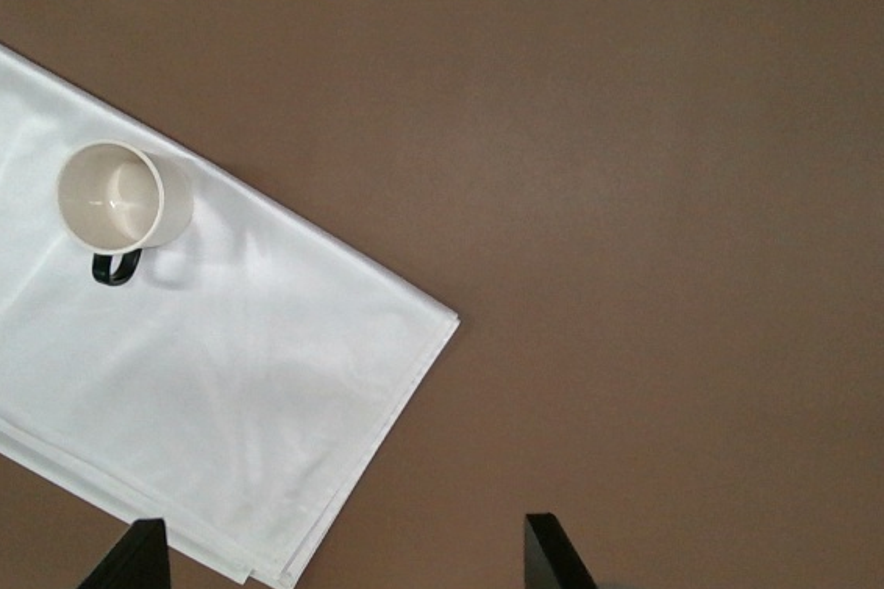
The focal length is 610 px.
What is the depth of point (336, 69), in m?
0.559
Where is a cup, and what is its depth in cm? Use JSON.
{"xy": [125, 199], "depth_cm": 57.8}
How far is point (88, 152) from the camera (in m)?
0.510
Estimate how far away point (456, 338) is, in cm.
58.5
